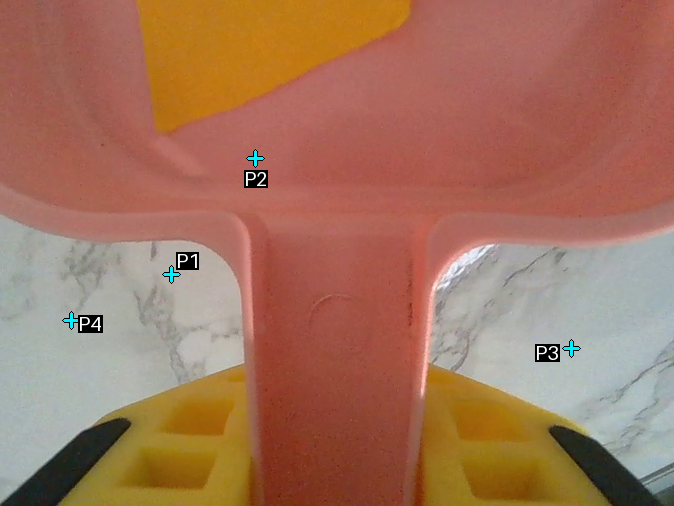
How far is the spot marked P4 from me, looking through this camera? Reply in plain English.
Somewhere near 15.3cm.
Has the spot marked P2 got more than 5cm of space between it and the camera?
Yes.
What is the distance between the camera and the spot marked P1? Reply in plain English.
Close to 14.1cm.
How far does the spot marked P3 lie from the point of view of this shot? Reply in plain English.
Close to 13.9cm.
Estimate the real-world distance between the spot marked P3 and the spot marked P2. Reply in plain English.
My estimate is 12.1cm.
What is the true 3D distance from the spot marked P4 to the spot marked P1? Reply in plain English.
Somewhere around 4.8cm.
